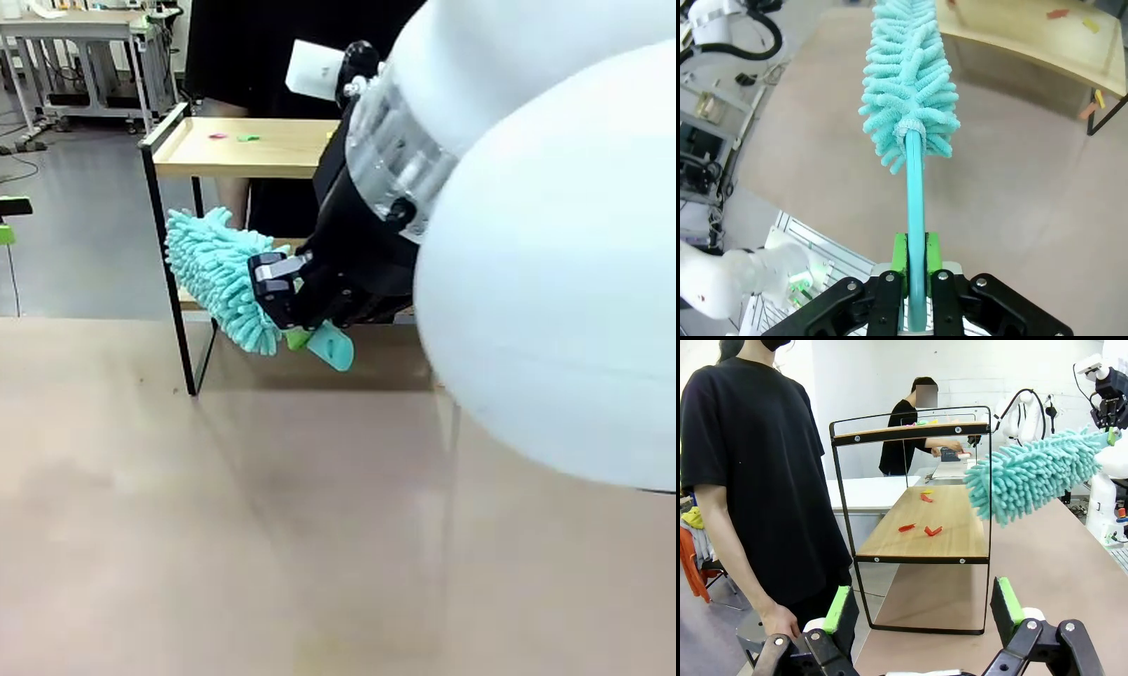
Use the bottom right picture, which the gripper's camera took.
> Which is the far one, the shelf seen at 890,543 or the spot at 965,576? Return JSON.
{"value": "spot at 965,576"}
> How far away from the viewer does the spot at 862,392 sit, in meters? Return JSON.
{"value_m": 2.615}
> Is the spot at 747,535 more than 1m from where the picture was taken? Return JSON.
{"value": false}
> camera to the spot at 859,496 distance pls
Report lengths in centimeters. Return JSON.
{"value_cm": 132.5}
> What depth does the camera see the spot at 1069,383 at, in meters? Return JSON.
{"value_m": 2.705}
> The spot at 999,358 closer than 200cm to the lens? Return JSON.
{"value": false}
